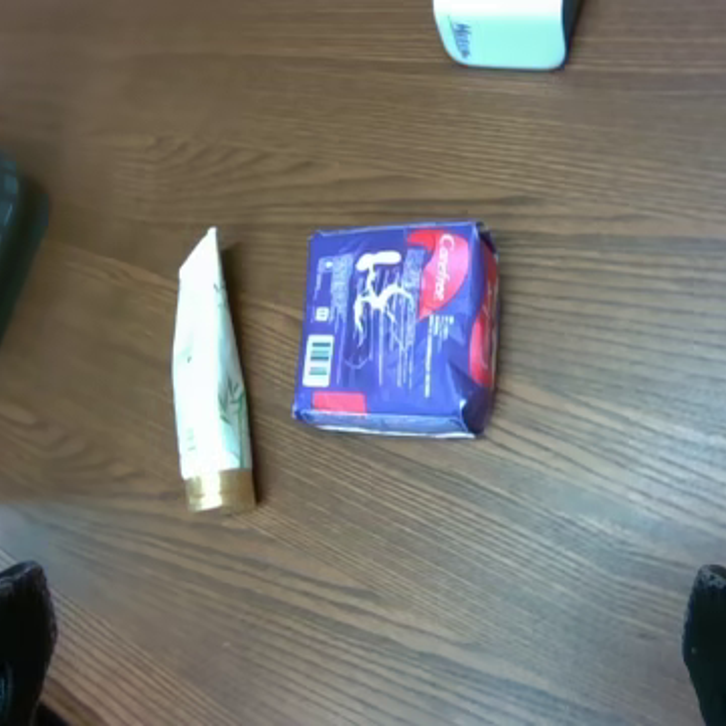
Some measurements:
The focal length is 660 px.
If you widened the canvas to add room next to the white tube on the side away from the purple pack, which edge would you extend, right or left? Left.
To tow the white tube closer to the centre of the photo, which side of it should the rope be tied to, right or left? Right.
